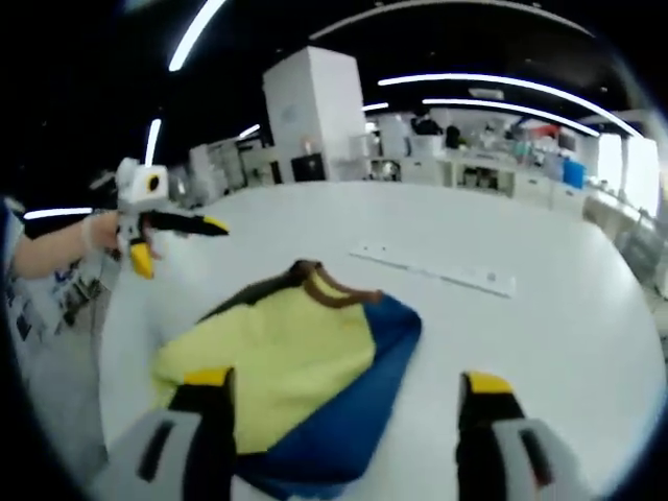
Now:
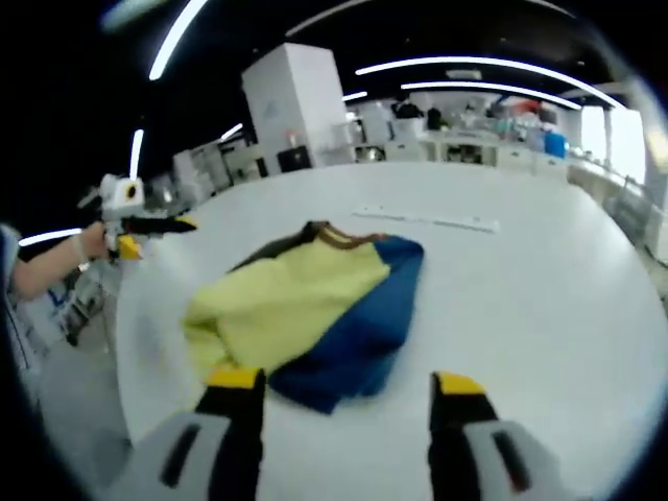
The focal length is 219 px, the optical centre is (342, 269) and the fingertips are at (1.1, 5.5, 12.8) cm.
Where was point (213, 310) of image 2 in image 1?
[177, 372]
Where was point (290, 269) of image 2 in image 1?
[267, 326]
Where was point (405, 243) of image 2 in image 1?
[400, 312]
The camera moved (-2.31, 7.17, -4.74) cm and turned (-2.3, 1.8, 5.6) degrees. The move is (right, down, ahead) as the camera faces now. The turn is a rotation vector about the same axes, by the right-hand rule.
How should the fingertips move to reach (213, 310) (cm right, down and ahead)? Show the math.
Same point in image 1: (177, 372)
Lens distortion: too large to triangulate
Depth by eye: about 20.4 cm
Right of the camera: about -14.0 cm
Down from the camera: about 4.5 cm
From the fingertips = (right, down, depth) - fingertips = (-14.0, 4.5, 20.4) - (1.1, 5.5, 12.8) = (-15.1, -1.0, 7.6) cm
Between the fingers? no
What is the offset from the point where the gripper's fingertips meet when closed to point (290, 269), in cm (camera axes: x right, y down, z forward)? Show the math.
Same point in image 1: (267, 326)
Lens distortion: small
Corrected for the turn = (267, 326) rotated by (2.3, -1.8, -5.6) degrees = (266, 325)
Parallax in y = 325 - 269 = 56 px
Pixels from centre = 325 - 269 = 56 px
Depth = (focal length * move down - pixels from centre * move ahead) / parallax = (219 * 7.17 - 56 * (-4.74)) / 56 = (1570.23 - (-265.44)) / 56 = 1835.67 / 56 = 32.8 cm
Right of the camera: about -8.0 cm
Down from the camera: about 0.1 cm
From the fingertips = (right, down, depth) - fingertips = (-8.0, 0.1, 32.8) - (1.1, 5.5, 12.8) = (-9.1, -5.4, 20.0) cm
Between the fingers? no
